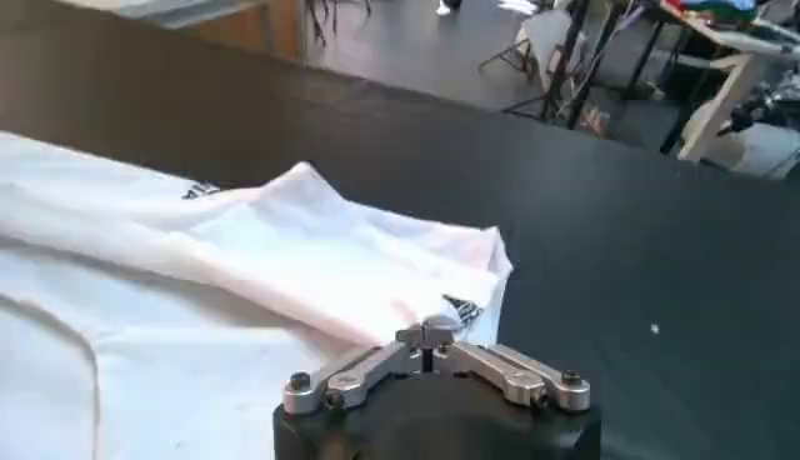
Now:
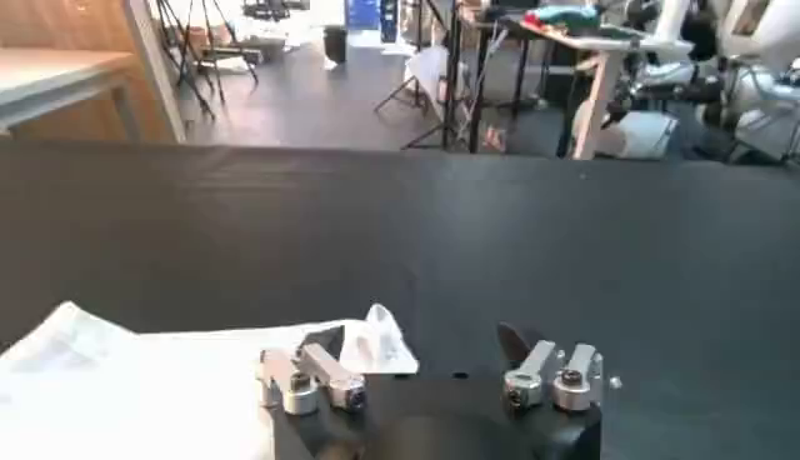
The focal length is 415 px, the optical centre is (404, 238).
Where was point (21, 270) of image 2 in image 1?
[222, 147]
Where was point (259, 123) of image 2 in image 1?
[364, 56]
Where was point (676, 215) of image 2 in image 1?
[759, 230]
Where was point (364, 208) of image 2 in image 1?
[477, 158]
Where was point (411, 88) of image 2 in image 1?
[522, 50]
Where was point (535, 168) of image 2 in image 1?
[635, 158]
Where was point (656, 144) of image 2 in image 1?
[778, 165]
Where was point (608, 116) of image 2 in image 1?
[729, 123]
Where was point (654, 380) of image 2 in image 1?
[687, 344]
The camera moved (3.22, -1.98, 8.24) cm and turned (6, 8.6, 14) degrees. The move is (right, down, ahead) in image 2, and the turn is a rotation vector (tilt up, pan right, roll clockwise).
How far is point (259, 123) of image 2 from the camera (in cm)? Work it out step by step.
Match in image 1: (364, 56)
Lens distortion: small
With the camera's turn undone = (364, 56) rotated by (-6, -8.6, -14) degrees = (265, 123)
Disparity in x = 265 − 259 = 6 px, too small to triangulate
Depth by eye ≈ 317.0 cm
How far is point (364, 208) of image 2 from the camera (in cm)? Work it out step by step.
Match in image 1: (477, 158)
Lens distortion: small
With the camera's turn undone = (477, 158) rotated by (-6, -8.6, -14) degrees = (398, 195)
Disparity in x = 398 − 364 = 34 px
Pixels from centre = 398 − 404 = -6 px
Depth = (focal length × move right − pixels from centre × move ahead) ÷ disparity = (415 × 3.22 − (-6) × 8.24) ÷ 34 = (1336.3 − (-49.44)) ÷ 34 = 1385.74 ÷ 34 = 40.8 cm
